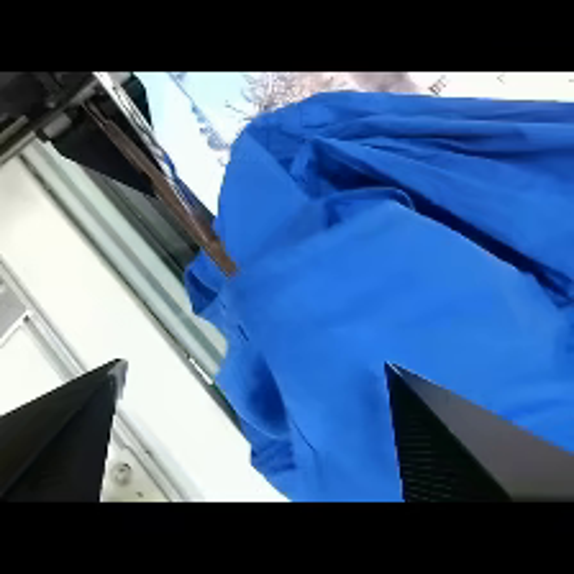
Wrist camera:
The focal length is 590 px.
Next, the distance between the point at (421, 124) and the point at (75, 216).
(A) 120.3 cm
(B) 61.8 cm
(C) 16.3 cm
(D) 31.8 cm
D
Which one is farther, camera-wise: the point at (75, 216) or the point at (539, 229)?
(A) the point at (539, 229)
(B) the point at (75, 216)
B
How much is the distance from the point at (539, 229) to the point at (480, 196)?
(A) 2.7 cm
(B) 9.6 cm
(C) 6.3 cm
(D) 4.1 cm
D
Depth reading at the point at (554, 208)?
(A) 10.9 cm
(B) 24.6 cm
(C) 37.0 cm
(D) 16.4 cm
C
